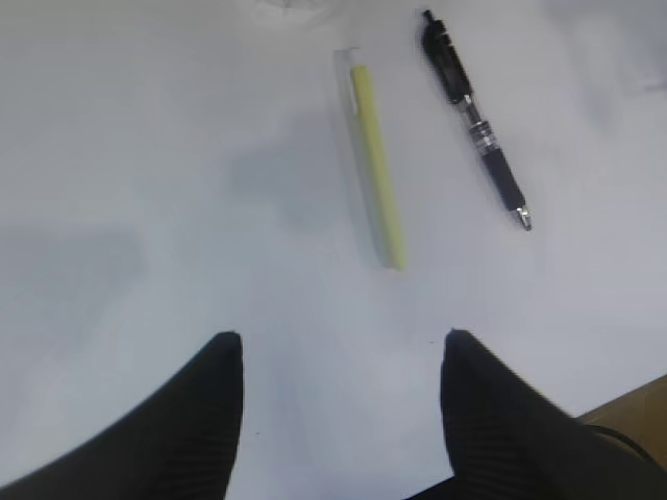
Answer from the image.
Prompt: From the hand camera, give the yellow-green pen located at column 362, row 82's vertical offset from the gripper centerline. In centimeters, please.
Response: Just 4.8 centimeters up.

Prompt: How far away along the pointing direction is the yellow-green pen from the gripper fingertips? In centimeters, please.
Response: Around 20.1 centimeters to go.

Prompt: Could you work out how far sideways the hand needs to shift to line up with the yellow-green pen? In centimeters, please.
Response: Maybe 1.2 centimeters right.

